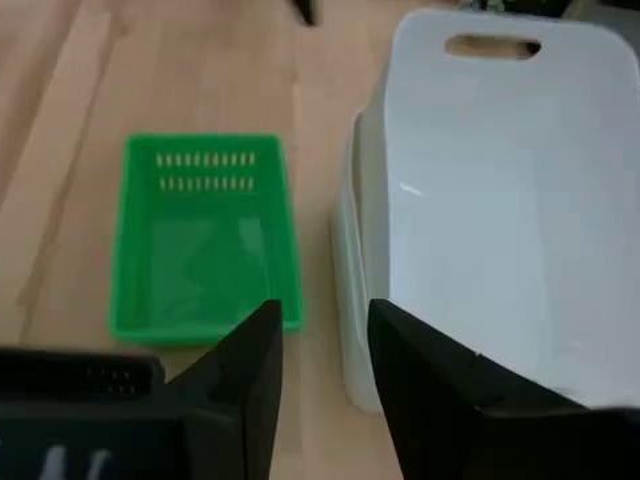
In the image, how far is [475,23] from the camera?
0.857ft

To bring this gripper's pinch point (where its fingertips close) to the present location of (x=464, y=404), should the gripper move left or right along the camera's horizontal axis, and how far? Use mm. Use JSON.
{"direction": "right", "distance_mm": 19}

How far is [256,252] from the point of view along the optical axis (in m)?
0.324

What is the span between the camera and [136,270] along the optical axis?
26.9 centimetres

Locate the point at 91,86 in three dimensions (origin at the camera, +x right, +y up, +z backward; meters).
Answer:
(-0.214, 0.144, -0.388)

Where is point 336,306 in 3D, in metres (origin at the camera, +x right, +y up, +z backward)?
(0.011, -0.048, -0.318)

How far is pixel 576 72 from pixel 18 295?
38.9 cm

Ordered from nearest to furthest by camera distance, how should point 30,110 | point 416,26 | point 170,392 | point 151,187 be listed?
point 170,392
point 416,26
point 151,187
point 30,110

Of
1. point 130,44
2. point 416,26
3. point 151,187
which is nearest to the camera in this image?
point 416,26

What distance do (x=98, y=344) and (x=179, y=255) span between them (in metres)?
0.082

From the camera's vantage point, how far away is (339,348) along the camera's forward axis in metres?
0.302

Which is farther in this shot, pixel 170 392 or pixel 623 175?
pixel 623 175

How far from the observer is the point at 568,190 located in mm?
286

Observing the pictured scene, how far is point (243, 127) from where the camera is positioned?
0.395 m

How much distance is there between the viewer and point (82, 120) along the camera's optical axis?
0.366 metres

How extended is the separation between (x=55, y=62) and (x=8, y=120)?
83 mm

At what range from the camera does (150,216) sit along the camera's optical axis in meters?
0.320

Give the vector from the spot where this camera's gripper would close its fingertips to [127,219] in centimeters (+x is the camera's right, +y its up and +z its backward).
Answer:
(-12.0, 3.2, -14.9)

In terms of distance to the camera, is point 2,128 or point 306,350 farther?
point 2,128

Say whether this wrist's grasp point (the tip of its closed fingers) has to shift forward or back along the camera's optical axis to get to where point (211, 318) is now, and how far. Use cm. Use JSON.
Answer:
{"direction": "forward", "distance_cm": 18.0}

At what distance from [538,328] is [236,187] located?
0.234 metres

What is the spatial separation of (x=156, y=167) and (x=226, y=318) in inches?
4.85

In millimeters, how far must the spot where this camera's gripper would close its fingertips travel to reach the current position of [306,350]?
197

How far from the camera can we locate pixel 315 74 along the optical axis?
0.451 meters

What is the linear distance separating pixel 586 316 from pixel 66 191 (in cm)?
36.8

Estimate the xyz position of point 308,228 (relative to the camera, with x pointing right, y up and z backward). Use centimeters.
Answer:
(-1.0, 0.9, -34.8)
